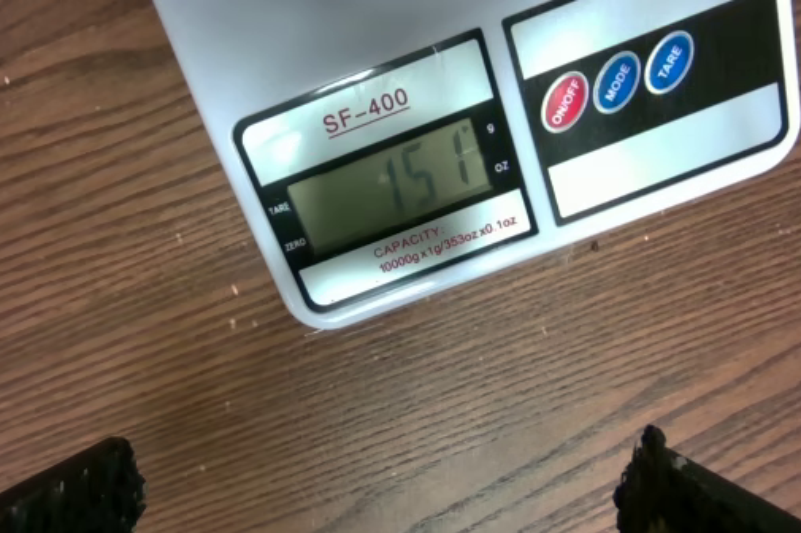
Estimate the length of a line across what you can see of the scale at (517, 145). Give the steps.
True size ≈ 15.2 cm
Opposite edges: (224, 164), (774, 164)
Size in pixels = 774 − 224 = 550 px
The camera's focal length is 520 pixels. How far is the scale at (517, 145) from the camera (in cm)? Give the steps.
Depth = focal length × true size ÷ size in pixels = 520 × 15.2 ÷ 550 = 14.4 cm
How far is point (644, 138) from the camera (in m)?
0.139
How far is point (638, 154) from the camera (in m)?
0.140
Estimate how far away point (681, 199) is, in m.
0.145
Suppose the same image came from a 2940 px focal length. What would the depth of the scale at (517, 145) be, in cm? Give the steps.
Depth = focal length × true size ÷ size in pixels = 2940 × 15.2 ÷ 550 = 81.3 cm
